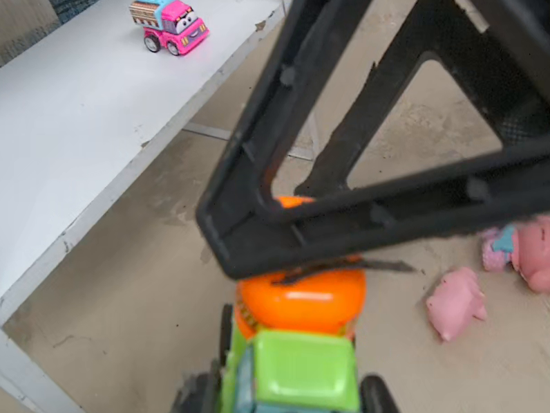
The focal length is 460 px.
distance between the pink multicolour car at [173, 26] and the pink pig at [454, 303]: 26.0 centimetres
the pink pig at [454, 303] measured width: 3.9 centimetres
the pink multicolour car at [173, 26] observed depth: 32.4 centimetres
